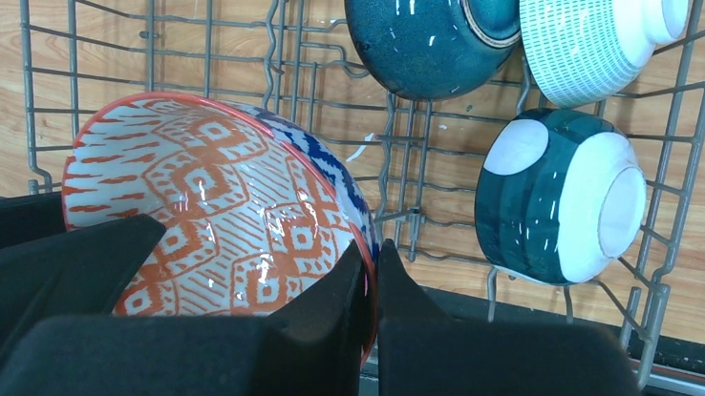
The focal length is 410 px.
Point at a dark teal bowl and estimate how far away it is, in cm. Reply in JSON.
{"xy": [432, 14], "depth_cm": 21.7}
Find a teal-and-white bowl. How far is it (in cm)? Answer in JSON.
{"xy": [601, 11], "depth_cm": 21.0}
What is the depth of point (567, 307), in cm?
29.2
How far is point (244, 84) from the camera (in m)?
0.36
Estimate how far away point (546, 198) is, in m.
0.22
